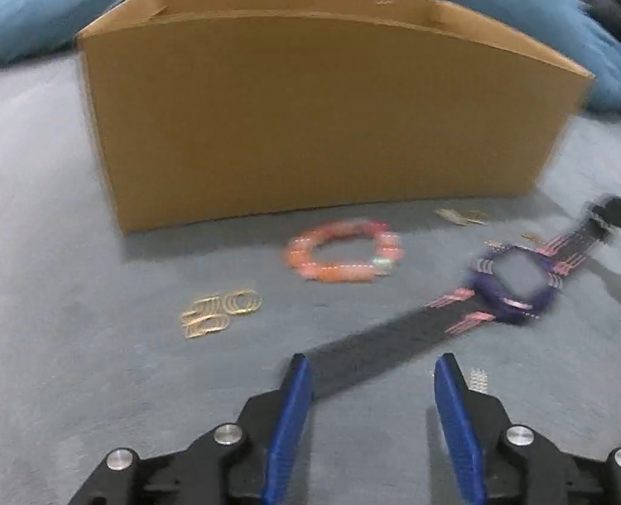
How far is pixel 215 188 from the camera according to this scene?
189 mm

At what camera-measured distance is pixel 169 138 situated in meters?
0.161

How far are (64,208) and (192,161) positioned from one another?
10.5 cm

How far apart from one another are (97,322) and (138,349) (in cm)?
2.8

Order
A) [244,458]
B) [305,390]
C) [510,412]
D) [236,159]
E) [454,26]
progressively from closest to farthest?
[244,458] → [305,390] → [510,412] → [236,159] → [454,26]

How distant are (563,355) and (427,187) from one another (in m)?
0.132

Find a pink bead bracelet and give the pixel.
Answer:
[343, 254]

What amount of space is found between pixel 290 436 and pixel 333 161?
0.146 metres

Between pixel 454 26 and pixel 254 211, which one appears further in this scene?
pixel 454 26

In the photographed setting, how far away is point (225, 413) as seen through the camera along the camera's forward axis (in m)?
0.128

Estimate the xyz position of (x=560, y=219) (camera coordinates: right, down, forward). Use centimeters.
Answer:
(19.3, -2.9, 24.0)

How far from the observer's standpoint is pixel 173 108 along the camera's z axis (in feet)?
0.493

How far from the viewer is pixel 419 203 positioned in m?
0.227

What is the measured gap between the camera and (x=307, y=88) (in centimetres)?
15.9

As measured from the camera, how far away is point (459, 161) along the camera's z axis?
215mm

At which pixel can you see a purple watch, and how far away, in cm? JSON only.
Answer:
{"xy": [512, 286], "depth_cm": 16.8}

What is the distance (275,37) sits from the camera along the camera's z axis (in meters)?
0.137

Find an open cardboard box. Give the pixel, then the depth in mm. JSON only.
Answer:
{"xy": [320, 111], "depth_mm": 170}

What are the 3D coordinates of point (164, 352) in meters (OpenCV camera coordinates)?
(-0.062, 0.040, 0.143)
